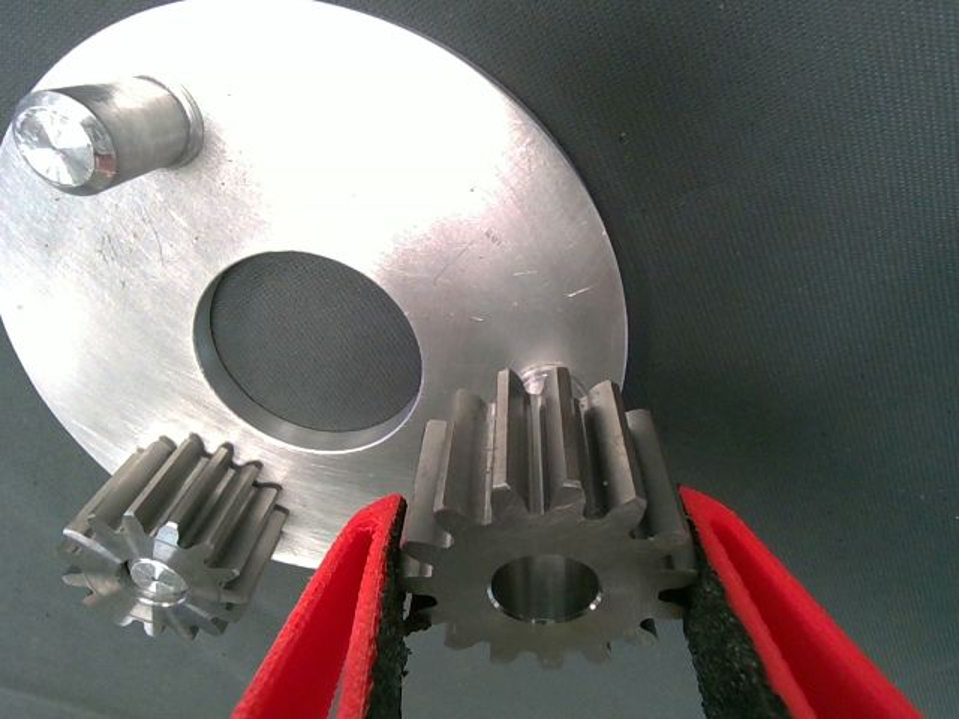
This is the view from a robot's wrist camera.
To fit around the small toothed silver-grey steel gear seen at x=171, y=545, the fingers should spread 0.04 m.
